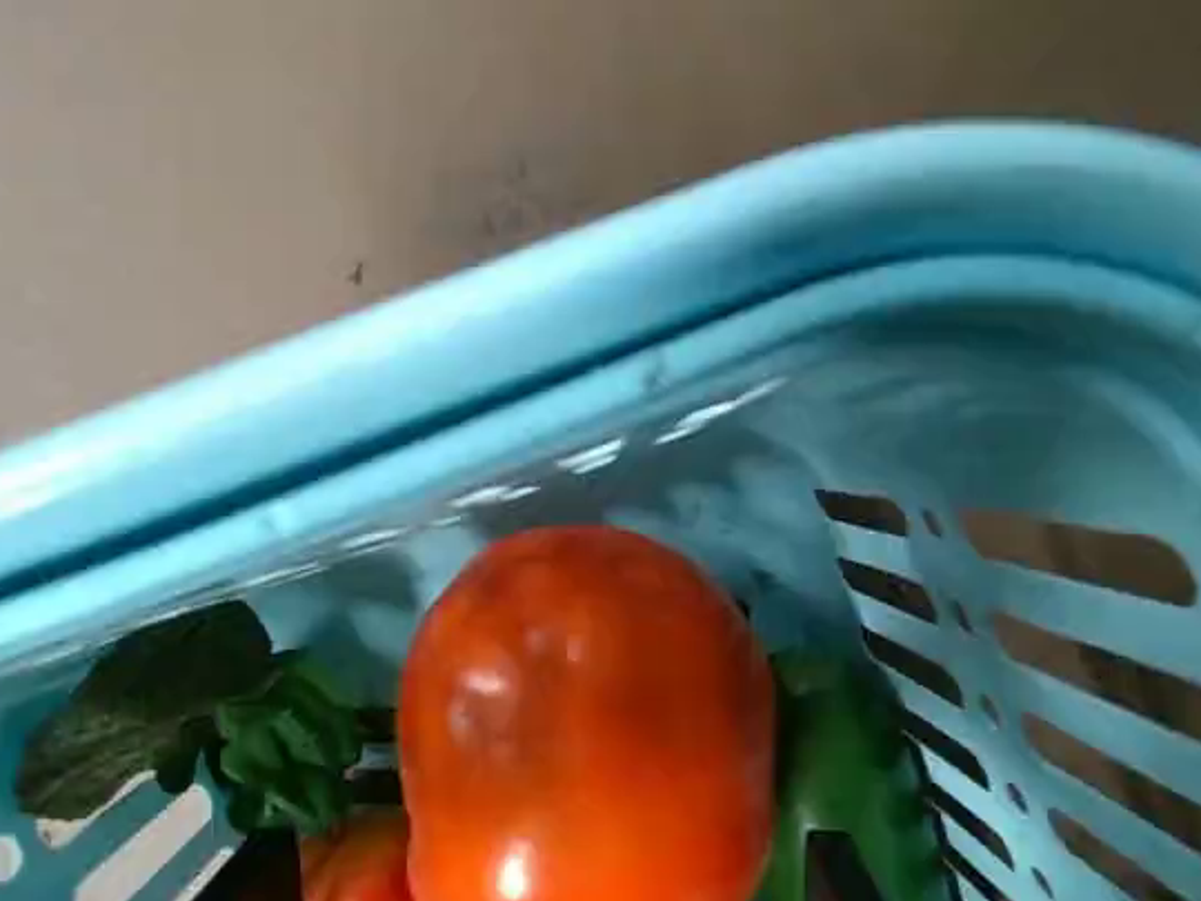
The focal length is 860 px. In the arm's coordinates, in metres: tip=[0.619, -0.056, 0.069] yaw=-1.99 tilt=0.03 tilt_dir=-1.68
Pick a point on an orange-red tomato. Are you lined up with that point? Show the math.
Orange-red tomato: at (583, 744)
Where the gripper would land: (558, 839)
Gap right in the image ≈ 0.005 m
Gap up in the image ≈ 0.023 m
Image right, in the arm's axes = (cos(yaw), sin(yaw)) = (cos(-1.99), sin(-1.99)) = (-0.407, -0.913)
Image up, in the arm's axes = (-sin(yaw), cos(yaw)) = (0.913, -0.407)
Move = gap right * image right + gap up * image up = 0.005 * (-0.407, -0.913) + 0.023 * (0.913, -0.407) = (0.019, -0.014) m
Goal = tip + move = (0.619, -0.056) + (0.019, -0.014) = (0.638, -0.070) m
Distance to move = sqrt(0.019^2 + (-0.014)^2) = 0.024 m
Lined up (within 0.02 m)? 0.024 >= 0.02, so no
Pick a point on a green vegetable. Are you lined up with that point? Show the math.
Green vegetable: at (837, 779)
Where the gripper would land: (558, 839)
Gap right in the image ≈ 0.059 m
Gap up in the image ≈ -0.001 m
Image right, in the arm's axes = (cos(yaw), sin(yaw)) = (cos(-1.99), sin(-1.99)) = (-0.407, -0.913)
Image up, in the arm's axes = (-sin(yaw), cos(yaw)) = (0.913, -0.407)
Move = gap right * image right + gap up * image up = 0.059 * (-0.407, -0.913) + (-0.001) * (0.913, -0.407) = (-0.025, -0.053) m
Goal = tip + move = (0.619, -0.056) + (-0.025, -0.053) = (0.594, -0.109) m
Distance to move = sqrt((-0.025)^2 + (-0.053)^2) = 0.059 m
Lined up (within 0.02 m)? 0.059 >= 0.02, so no
